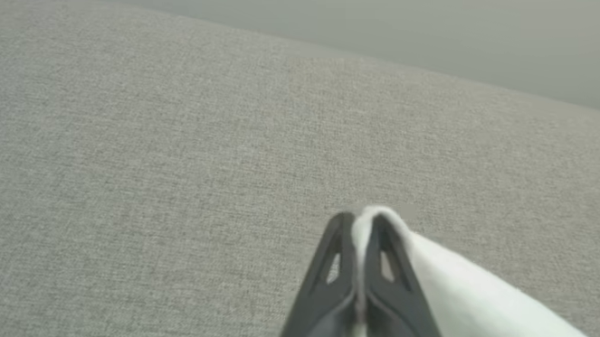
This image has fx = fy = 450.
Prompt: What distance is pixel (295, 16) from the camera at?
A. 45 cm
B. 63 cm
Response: B. 63 cm

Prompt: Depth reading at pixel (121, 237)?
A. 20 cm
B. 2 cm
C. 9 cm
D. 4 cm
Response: A. 20 cm

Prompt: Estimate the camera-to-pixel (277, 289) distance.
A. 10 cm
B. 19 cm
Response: B. 19 cm

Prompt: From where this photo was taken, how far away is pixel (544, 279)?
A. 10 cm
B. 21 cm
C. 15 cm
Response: B. 21 cm

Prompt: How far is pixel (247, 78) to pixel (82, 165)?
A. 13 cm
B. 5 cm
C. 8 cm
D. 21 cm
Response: A. 13 cm

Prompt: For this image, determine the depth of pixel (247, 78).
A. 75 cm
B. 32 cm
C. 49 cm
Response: B. 32 cm

